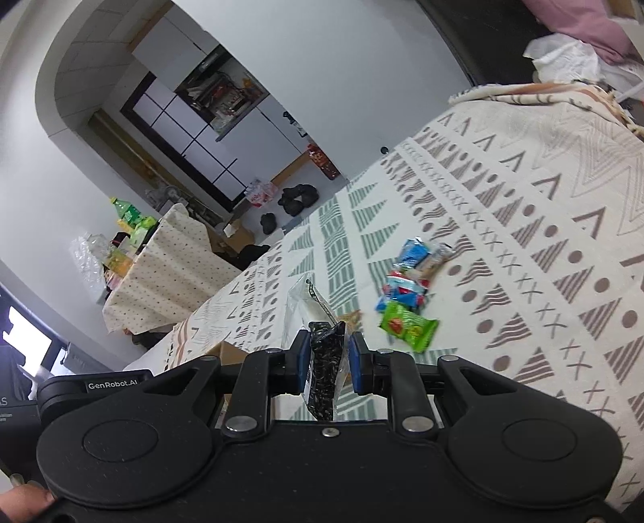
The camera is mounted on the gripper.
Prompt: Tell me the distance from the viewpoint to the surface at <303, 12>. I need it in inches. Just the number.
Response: 40.8

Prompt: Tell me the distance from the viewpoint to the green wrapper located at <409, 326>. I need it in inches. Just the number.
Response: 11.6

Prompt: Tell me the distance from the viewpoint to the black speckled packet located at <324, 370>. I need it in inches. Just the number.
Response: 5.1

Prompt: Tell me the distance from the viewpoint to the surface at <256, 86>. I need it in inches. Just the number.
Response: 100.5

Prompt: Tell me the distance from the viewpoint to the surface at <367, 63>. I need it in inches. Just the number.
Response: 48.2

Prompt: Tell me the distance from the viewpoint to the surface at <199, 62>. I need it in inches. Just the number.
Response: 81.2

